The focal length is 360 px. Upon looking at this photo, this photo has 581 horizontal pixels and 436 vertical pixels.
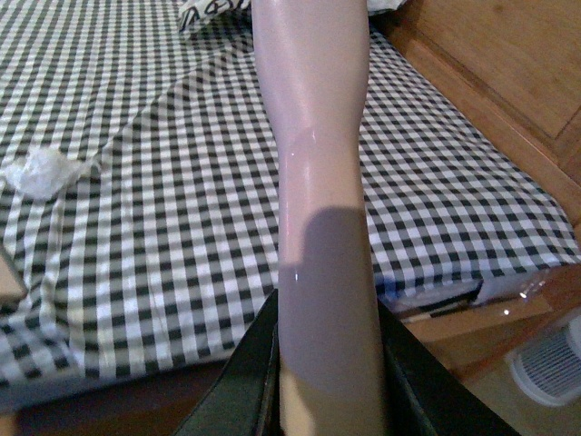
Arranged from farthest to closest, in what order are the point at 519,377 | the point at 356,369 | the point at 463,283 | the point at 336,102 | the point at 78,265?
the point at 519,377 → the point at 463,283 → the point at 78,265 → the point at 336,102 → the point at 356,369

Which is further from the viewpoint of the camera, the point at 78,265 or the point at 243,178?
the point at 243,178

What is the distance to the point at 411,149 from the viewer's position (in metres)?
0.464

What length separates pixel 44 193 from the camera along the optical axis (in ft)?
1.138

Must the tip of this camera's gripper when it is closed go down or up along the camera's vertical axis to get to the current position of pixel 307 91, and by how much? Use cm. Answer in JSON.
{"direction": "up", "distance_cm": 5.9}

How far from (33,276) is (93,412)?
0.131 m

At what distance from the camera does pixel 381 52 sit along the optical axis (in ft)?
2.126

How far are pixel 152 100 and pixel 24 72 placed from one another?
203mm

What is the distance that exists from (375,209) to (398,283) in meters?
0.082

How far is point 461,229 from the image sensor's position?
1.240 ft

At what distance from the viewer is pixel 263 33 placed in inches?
4.39

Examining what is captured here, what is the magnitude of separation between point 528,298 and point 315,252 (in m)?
0.454

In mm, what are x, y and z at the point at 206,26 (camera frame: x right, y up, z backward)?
(-156, 364, -668)

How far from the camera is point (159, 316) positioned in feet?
0.973

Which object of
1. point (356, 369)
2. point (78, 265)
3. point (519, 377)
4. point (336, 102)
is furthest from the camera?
point (519, 377)

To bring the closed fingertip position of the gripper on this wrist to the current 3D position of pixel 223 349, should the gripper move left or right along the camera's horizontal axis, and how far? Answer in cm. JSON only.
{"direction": "left", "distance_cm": 6.4}

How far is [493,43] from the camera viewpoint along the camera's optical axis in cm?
48.9

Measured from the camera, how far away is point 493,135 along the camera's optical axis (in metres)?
0.506

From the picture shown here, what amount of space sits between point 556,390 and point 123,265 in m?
0.905

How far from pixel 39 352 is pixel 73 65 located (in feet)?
1.473

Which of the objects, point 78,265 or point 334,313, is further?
point 78,265

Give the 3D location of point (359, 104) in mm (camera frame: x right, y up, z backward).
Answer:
(20, 34, -104)

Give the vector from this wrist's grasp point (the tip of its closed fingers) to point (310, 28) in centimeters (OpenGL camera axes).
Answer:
(-0.2, 7.9, -0.5)

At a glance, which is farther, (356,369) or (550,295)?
(550,295)

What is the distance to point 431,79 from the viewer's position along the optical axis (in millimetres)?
613

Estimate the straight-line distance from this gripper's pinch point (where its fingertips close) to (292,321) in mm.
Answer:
25

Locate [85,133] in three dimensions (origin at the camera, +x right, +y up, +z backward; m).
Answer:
(-0.246, 0.106, -0.432)
